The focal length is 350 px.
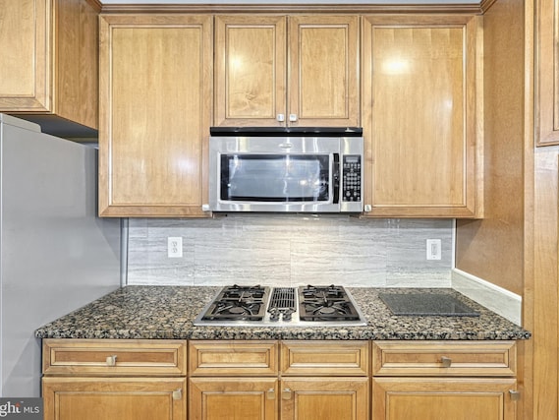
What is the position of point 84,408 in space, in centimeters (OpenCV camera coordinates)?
(-78, 80, 142)

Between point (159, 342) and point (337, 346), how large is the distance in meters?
0.72

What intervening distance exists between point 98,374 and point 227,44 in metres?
1.59

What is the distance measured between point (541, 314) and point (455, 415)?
53 centimetres

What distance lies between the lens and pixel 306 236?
2092 millimetres

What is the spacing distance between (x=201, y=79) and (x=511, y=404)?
1977mm

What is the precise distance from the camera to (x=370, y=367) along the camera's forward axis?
4.60 ft

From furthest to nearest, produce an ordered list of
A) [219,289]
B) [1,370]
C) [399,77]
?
[219,289]
[399,77]
[1,370]

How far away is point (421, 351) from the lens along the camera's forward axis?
1.40m

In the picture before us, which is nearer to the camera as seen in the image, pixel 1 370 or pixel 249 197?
pixel 1 370

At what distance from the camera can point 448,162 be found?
1705mm

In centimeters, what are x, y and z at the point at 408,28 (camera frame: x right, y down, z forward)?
(64, -90, 171)

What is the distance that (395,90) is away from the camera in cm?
171

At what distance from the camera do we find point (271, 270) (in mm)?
2100

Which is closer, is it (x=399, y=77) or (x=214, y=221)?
(x=399, y=77)

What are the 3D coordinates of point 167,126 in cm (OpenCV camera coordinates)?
(-55, -41, 175)

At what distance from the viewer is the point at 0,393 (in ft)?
4.13

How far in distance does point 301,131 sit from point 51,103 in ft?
3.55

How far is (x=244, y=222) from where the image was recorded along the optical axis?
210cm

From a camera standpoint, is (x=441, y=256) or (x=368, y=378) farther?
(x=441, y=256)

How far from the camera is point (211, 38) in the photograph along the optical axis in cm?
174

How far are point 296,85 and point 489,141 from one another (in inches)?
38.3

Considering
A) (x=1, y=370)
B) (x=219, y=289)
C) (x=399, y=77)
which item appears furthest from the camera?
(x=219, y=289)
